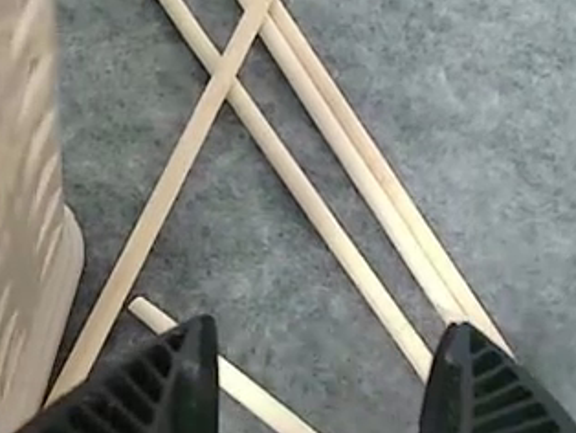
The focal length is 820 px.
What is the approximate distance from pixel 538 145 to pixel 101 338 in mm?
142

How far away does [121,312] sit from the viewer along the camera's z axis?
20.6cm

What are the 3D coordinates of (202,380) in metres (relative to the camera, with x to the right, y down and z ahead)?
(-0.013, 0.024, 0.123)

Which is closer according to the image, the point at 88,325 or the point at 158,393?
the point at 158,393

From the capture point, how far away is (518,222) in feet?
0.789

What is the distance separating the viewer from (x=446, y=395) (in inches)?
4.87

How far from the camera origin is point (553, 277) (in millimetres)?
234

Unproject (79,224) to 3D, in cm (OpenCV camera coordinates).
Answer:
(-5.5, 0.2, 21.7)

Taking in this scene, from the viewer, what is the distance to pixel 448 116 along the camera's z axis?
25.2 centimetres

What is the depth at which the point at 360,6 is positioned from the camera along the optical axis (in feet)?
0.868

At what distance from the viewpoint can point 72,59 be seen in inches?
9.33

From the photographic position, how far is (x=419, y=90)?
0.255 meters

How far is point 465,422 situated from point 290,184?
0.415 feet

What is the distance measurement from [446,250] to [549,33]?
0.092 metres

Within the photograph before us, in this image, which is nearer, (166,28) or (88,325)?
(88,325)

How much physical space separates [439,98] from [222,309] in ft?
0.319

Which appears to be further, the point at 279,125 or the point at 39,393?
the point at 279,125
